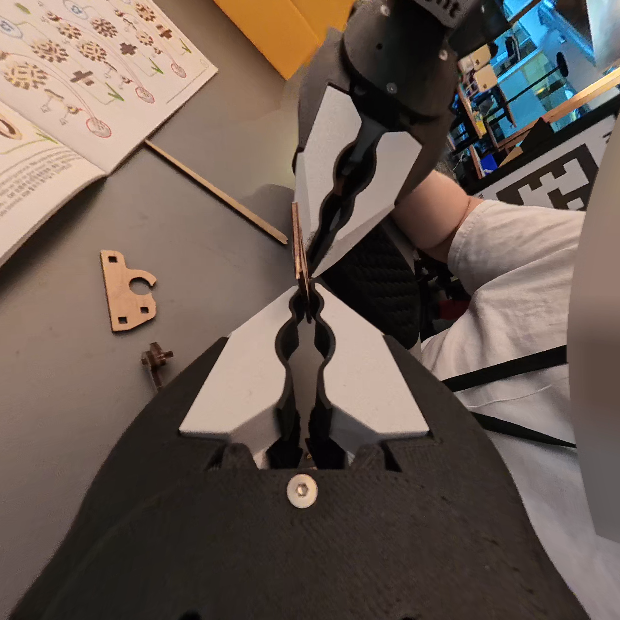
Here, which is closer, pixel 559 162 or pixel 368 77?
pixel 368 77

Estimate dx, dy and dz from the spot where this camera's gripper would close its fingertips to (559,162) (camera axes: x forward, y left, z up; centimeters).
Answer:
(37.3, -50.4, 28.3)

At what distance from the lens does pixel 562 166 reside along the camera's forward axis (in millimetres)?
524

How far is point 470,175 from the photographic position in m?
2.868

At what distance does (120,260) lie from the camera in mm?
122

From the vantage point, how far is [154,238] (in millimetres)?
139

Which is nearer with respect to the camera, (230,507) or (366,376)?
(230,507)

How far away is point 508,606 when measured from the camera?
0.038 meters

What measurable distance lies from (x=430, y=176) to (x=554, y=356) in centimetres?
23.5

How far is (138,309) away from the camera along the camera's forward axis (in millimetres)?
121

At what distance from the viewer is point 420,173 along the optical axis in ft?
0.507

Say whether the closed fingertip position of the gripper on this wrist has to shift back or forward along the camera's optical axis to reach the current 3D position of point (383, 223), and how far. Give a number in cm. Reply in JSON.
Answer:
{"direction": "forward", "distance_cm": 20.3}

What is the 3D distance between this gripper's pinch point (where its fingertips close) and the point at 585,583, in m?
0.273

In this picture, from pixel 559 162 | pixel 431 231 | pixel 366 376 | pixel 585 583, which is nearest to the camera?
pixel 366 376

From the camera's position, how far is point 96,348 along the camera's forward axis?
0.109m

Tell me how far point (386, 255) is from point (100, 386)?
0.262 meters

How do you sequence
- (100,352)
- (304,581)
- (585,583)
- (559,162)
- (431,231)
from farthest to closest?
1. (559,162)
2. (431,231)
3. (585,583)
4. (100,352)
5. (304,581)

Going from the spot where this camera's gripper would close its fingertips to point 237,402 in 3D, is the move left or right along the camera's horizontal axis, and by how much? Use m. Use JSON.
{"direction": "left", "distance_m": 0.019}

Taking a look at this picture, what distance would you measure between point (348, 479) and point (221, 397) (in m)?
0.040

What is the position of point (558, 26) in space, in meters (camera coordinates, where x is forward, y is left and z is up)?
(4.179, -3.987, 4.547)

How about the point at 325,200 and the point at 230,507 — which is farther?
the point at 325,200

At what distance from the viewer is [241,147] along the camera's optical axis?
207mm

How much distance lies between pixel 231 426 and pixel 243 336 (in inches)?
1.44

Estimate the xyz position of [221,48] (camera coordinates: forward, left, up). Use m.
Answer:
(0.226, 0.077, 0.228)

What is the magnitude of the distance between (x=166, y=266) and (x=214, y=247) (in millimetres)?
33

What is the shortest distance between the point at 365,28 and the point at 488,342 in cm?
29.8

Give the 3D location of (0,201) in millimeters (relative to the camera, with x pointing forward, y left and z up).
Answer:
(91, 108, 38)
